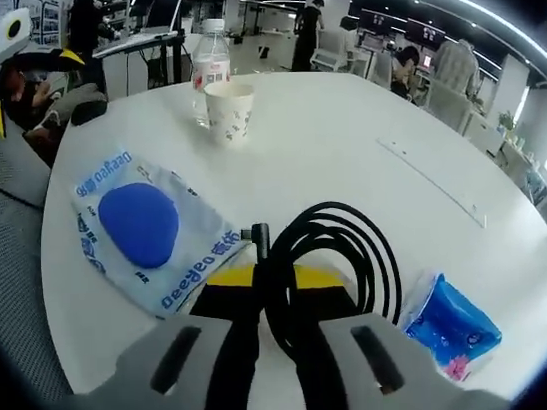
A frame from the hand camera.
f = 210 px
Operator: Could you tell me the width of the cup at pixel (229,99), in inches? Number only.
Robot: 2.2
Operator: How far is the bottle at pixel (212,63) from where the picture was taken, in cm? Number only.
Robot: 26.8
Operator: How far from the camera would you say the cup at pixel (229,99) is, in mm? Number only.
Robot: 246
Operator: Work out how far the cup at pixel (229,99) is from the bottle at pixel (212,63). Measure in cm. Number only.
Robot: 8.0
